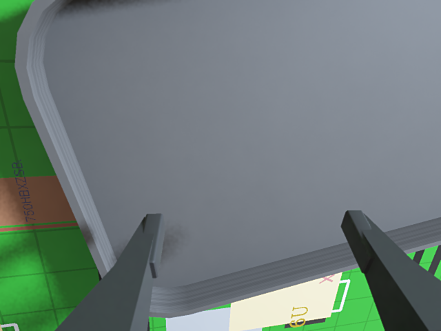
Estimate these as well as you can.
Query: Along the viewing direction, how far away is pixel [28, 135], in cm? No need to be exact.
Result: It's about 14 cm away.
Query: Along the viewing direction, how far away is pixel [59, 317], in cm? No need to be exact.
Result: It's about 19 cm away.
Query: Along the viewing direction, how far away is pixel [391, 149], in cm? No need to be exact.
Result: It's about 18 cm away.
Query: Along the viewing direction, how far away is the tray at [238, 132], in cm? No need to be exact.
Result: It's about 16 cm away.
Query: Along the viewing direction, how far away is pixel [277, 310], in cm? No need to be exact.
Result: It's about 23 cm away.
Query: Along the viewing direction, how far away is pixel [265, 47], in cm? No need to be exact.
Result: It's about 14 cm away.
